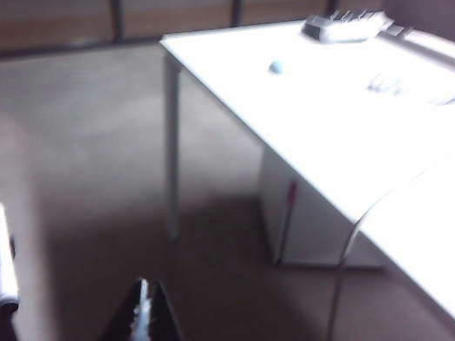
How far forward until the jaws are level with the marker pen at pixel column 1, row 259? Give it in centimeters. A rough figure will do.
Approx. 15cm.
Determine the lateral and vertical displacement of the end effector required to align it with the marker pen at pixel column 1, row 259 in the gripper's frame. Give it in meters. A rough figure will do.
It's 0.14m left and 0.17m down.
